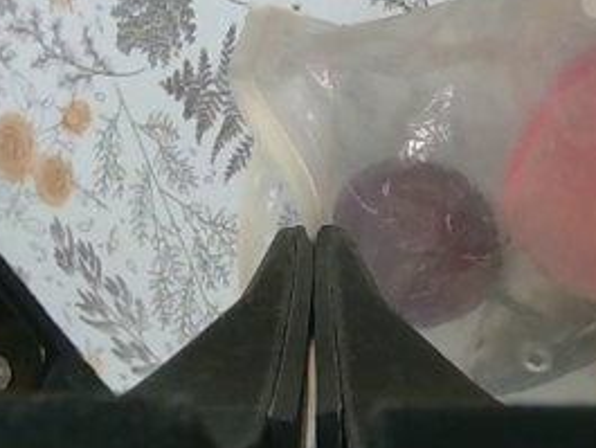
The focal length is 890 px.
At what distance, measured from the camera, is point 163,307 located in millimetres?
455

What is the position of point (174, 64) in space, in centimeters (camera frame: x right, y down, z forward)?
(-6.2, -8.1, 44.3)

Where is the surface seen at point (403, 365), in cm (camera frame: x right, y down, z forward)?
(1.1, 1.4, 8.9)

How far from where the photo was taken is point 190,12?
436 mm

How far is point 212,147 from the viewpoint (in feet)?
1.420

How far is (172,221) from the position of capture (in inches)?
17.67

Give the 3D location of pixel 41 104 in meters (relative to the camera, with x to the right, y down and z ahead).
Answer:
(-0.144, -0.068, 0.498)

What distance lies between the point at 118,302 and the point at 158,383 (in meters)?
0.396

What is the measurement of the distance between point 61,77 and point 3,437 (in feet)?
1.570

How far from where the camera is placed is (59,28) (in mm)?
489

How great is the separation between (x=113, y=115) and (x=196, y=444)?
17.47 inches

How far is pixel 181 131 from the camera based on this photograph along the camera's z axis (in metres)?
0.443

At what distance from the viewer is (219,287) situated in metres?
0.434

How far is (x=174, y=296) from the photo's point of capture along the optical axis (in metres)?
0.450

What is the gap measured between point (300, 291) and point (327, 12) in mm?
298

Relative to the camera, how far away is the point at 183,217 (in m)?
0.445
